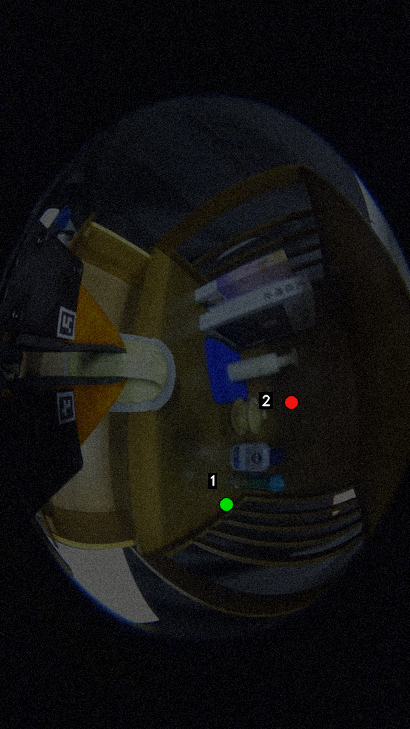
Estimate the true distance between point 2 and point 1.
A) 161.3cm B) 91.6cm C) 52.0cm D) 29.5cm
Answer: D) 29.5cm
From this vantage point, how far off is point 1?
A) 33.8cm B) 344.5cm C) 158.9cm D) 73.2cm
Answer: A) 33.8cm
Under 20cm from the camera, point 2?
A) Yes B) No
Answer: B) No
